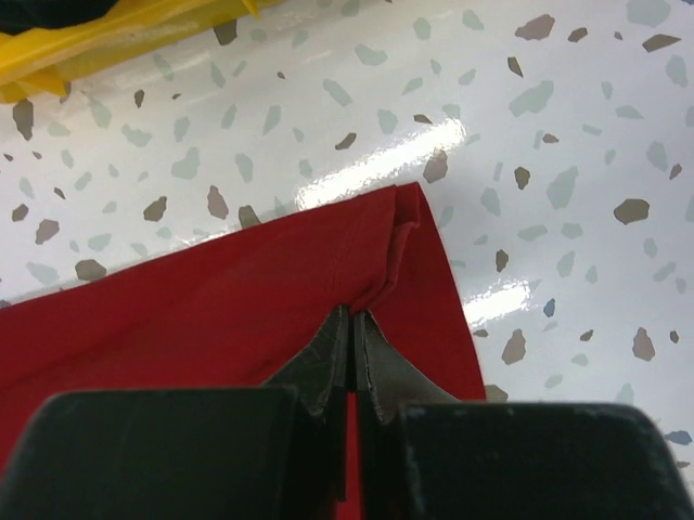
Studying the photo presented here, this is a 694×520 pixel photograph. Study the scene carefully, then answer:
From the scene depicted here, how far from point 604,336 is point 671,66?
153 mm

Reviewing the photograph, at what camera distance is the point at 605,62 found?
0.755ft

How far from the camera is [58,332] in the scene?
0.263 m

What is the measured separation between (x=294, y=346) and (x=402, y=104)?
0.149 m

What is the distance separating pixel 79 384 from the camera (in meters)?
0.266

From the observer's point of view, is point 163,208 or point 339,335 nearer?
point 339,335

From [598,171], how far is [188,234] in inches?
9.62

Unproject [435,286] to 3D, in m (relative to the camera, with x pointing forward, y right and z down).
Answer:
(0.251, 0.047, 0.012)

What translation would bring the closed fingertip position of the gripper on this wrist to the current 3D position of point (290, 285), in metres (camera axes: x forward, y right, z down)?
(0.073, -0.033, -0.008)

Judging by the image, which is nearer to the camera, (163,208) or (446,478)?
(446,478)

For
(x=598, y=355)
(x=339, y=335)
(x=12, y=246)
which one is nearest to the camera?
(x=339, y=335)

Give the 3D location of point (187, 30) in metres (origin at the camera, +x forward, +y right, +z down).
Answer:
(0.242, -0.097, -0.135)

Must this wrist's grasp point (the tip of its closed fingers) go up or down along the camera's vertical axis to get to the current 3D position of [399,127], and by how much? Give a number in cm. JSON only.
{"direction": "up", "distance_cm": 9.8}

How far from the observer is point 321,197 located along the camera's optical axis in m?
0.254

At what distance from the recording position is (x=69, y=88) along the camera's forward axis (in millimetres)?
257

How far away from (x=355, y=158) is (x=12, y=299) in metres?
0.246

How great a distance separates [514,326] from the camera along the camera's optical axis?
25.5 cm

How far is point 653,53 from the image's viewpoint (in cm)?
22.8

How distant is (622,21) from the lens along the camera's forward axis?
0.227 metres

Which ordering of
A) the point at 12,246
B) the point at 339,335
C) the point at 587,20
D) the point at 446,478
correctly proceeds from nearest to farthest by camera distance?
the point at 446,478 < the point at 339,335 < the point at 587,20 < the point at 12,246

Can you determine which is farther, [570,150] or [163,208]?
[163,208]

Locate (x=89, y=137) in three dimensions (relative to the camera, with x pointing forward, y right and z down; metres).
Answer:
(0.261, -0.165, -0.080)

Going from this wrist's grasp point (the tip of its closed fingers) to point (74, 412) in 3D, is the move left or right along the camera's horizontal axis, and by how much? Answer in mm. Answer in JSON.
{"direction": "left", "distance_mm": 20}

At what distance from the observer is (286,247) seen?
0.243 m

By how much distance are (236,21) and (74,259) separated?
0.180 metres

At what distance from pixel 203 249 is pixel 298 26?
141 mm

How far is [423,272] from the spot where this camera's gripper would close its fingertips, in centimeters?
10.8
